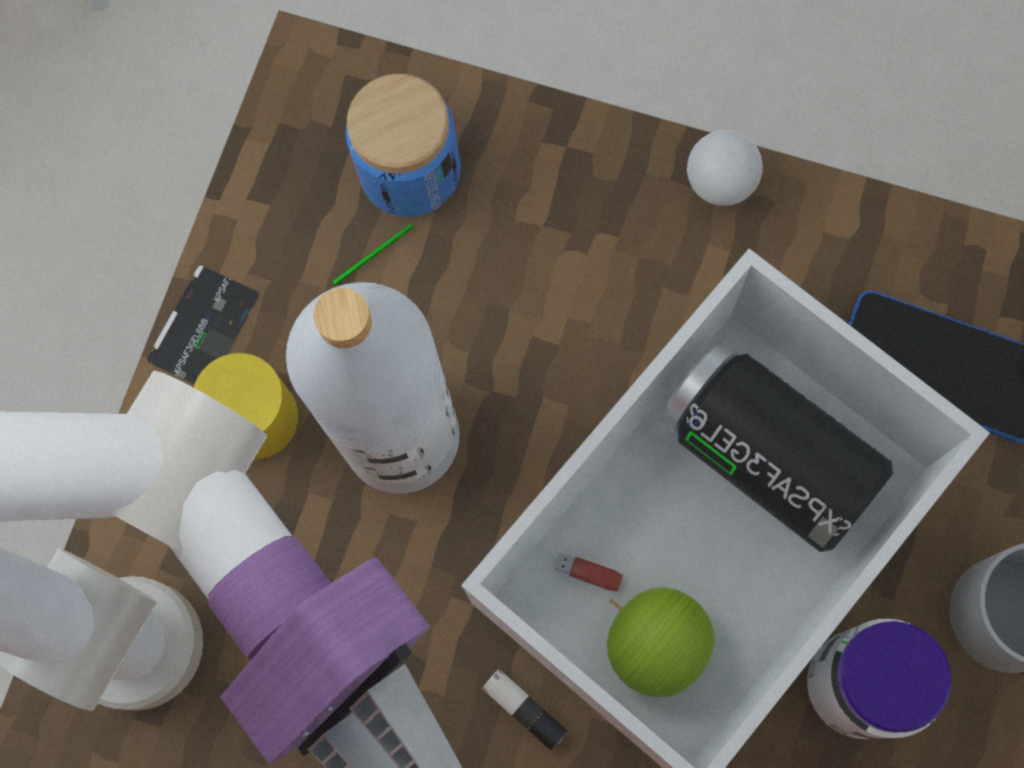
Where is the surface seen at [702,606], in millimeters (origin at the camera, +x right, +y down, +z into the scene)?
(138, 161, 1037)

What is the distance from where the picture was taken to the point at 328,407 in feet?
2.740

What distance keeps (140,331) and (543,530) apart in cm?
102.1

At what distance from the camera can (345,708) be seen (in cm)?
74.3

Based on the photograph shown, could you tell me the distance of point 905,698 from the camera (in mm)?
907

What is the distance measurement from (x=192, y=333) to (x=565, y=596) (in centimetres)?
34.9

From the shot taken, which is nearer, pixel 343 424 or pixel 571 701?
pixel 343 424

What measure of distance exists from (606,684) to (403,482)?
20.5cm

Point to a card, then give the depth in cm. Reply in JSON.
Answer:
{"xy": [202, 324], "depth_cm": 110.3}

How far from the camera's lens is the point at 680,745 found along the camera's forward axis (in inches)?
39.90

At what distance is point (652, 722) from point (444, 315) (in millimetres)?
339

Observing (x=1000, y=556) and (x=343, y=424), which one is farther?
(x=1000, y=556)

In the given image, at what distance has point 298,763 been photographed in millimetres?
1021

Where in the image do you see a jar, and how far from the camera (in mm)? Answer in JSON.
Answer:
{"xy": [776, 445], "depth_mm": 947}

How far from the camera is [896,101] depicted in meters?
1.940

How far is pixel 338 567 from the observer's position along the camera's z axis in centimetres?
105.5

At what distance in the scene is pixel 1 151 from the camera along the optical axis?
6.434 ft

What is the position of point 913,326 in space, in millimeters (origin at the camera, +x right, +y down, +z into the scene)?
(302, -43, 1078)

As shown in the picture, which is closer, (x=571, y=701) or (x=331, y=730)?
(x=331, y=730)
